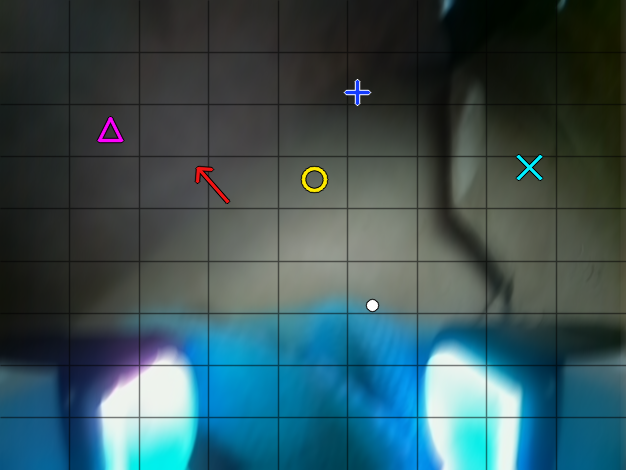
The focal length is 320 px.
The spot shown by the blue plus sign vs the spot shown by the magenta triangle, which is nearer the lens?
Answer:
The spot shown by the magenta triangle.
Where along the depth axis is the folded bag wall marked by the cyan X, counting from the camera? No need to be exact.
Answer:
Roughly 9 cm.
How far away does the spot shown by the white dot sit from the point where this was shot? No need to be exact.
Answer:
Roughly 9 cm.
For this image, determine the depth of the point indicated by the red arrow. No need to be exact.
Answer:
Roughly 8 cm.
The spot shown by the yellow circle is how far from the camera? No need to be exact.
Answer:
Roughly 9 cm.
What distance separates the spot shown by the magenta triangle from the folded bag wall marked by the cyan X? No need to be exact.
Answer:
Roughly 11 cm.
